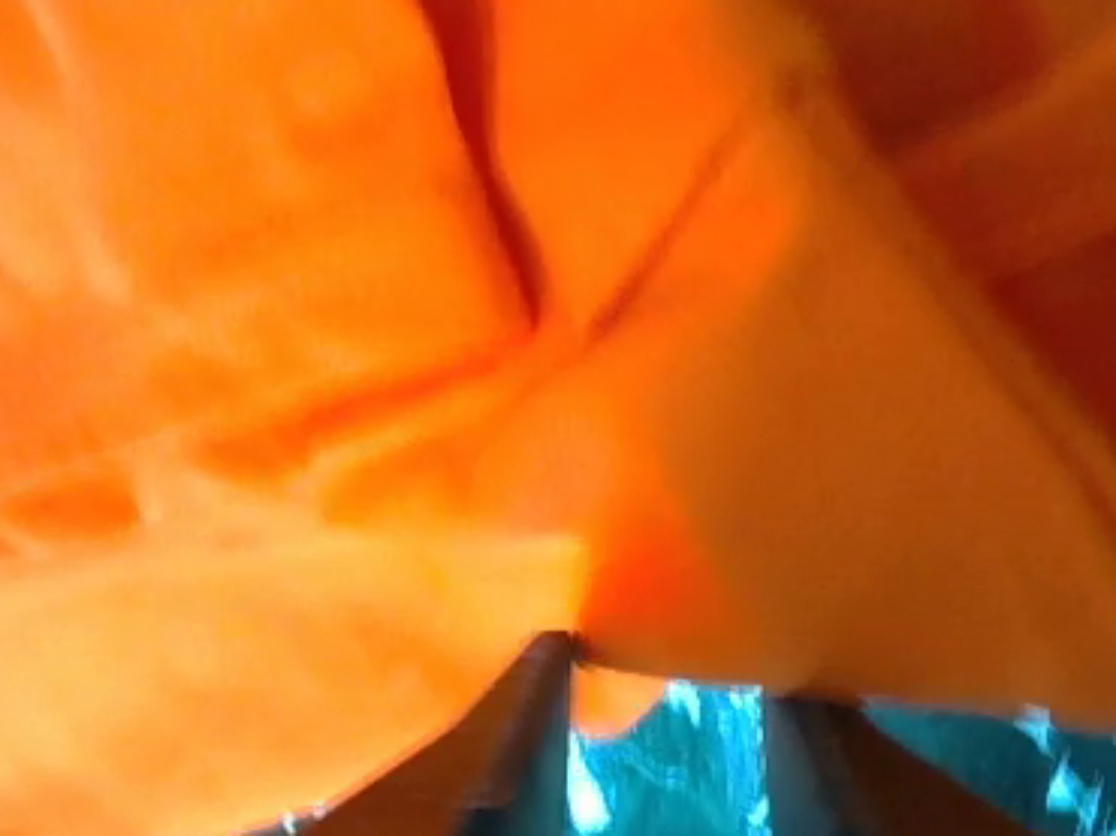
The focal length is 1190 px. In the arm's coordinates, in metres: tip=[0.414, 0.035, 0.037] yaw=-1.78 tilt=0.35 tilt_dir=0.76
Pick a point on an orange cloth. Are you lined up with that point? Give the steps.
Orange cloth: at (318, 236)
Spot straight below the gripper: (661, 658)
Gap right in the picture ≈ -0.047 m
Gap up in the picture ≈ 0.045 m
Picture right, in the arm's axes = (cos(yaw), sin(yaw)) = (cos(-1.78), sin(-1.78)) = (-0.208, -0.978)
Picture up, in the arm's axes = (-sin(yaw), cos(yaw)) = (0.978, -0.208)
Move = gap right × picture right + gap up × picture up = -0.047 × (-0.208, -0.978) + 0.045 × (0.978, -0.208) = (0.054, 0.037) m
New position = tip + move = (0.414, 0.035) + (0.054, 0.037) = (0.468, 0.072) m
Length of the move = √(0.054² + 0.037²) = 0.065 m
Lined up (within 0.02 m)? 0.065 ≥ 0.02, so no
